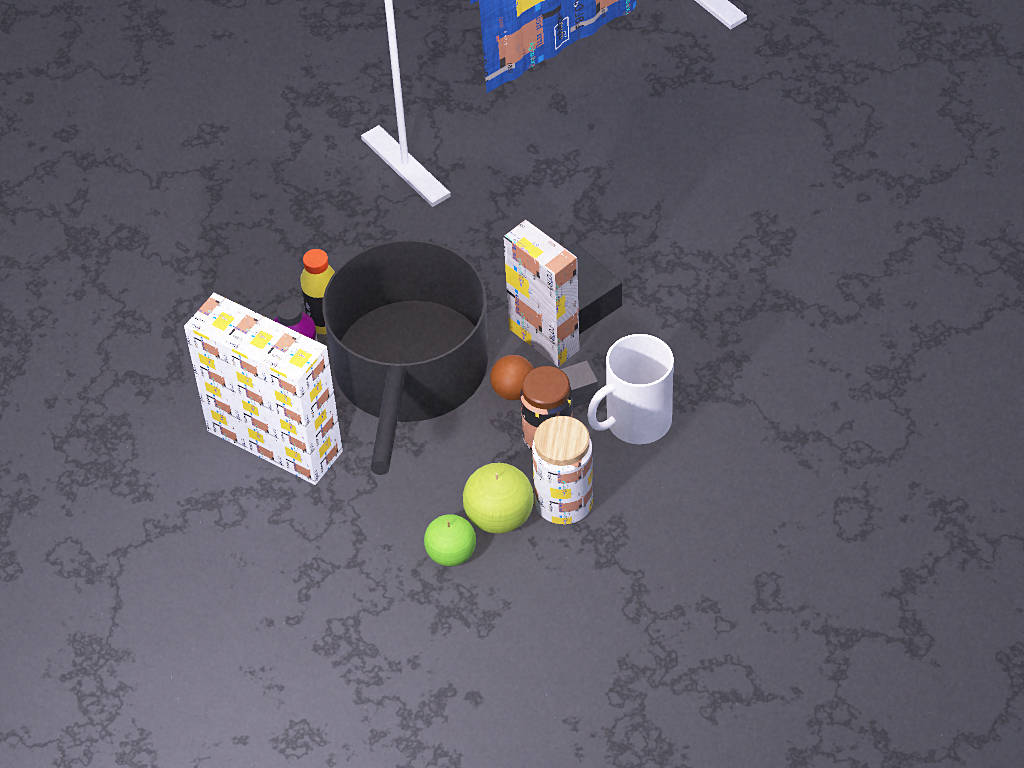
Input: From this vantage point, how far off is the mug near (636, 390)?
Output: 2.90 metres
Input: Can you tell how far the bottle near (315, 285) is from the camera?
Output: 3.04 metres
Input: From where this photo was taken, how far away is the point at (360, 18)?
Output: 3.46 metres
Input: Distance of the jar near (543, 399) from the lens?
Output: 2.90 metres
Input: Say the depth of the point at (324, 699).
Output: 2.78 metres
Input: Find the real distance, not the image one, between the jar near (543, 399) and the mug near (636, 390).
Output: 0.11 metres
